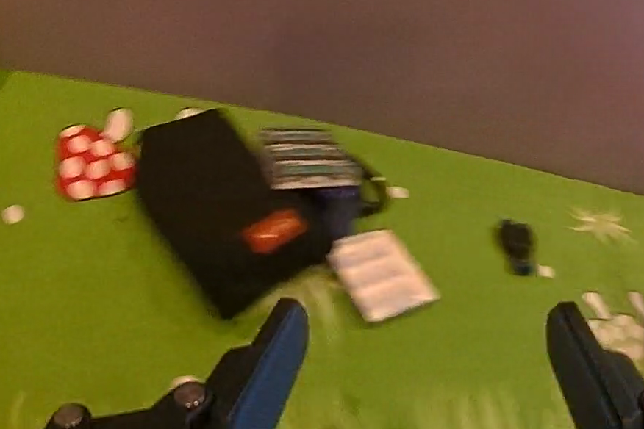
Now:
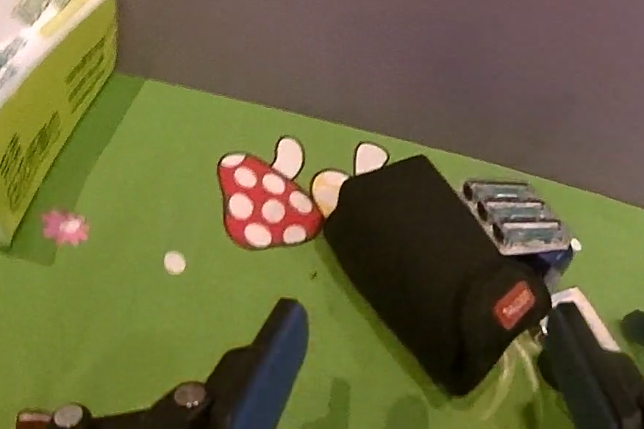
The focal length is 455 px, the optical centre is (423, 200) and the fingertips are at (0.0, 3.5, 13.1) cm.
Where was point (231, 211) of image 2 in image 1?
[62, 172]
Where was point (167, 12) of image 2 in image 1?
[28, 9]
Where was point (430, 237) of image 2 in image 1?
[200, 172]
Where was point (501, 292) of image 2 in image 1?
[256, 220]
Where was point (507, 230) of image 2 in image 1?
[280, 167]
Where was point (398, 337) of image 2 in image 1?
[184, 269]
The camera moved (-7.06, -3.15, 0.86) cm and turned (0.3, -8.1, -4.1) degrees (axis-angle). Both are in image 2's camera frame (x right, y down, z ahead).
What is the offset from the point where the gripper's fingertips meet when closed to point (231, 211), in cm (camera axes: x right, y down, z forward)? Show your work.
In image 1: (62, 172)
Lens distortion: too large to triangulate
Depth ≈ 20.1 cm
Right of the camera ≈ -9.0 cm
Down from the camera ≈ 0.5 cm
Offset = (right, down, depth) - fingertips = (-9.0, 0.5, 20.1) - (0.0, 3.5, 13.1) = (-9.0, -3.0, 7.0) cm
If I closed now, would that point be between the fingertips? no
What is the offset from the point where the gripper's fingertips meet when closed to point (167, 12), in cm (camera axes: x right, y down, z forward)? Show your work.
In image 1: (28, 9)
Lens distortion: too large to triangulate
Depth ≈ 21.4 cm
Right of the camera ≈ -14.6 cm
Down from the camera ≈ -10.7 cm
Offset = (right, down, depth) - fingertips = (-14.6, -10.7, 21.4) - (0.0, 3.5, 13.1) = (-14.6, -14.2, 8.3) cm
If I closed now, would that point be between the fingertips? no
